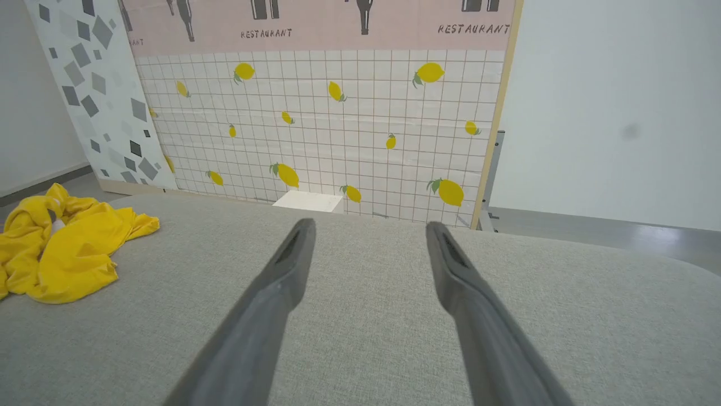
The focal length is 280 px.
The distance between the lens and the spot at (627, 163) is 87.4 cm.
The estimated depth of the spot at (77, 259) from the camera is 32.4 cm.
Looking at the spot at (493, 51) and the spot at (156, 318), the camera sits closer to the spot at (156, 318).
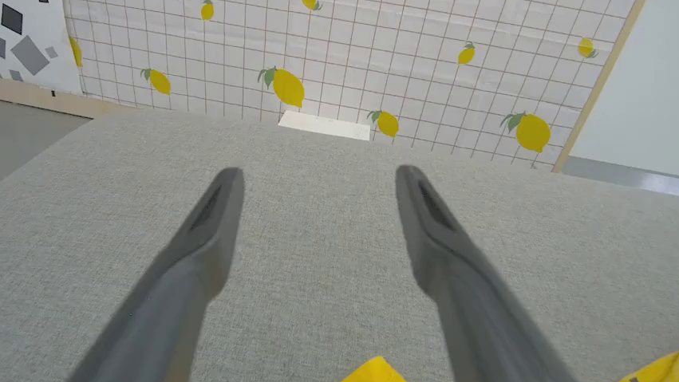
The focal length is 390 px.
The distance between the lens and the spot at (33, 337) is 21.1 cm.
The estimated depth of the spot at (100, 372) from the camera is 5.6 cm.
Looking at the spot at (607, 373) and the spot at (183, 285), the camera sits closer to the spot at (183, 285).
